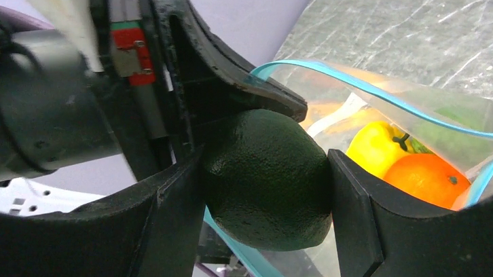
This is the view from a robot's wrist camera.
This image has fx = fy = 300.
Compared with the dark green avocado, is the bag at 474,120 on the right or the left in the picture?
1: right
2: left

1

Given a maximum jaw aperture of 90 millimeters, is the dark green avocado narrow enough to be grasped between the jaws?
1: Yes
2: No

1

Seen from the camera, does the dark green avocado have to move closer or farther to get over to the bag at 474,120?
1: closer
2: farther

2

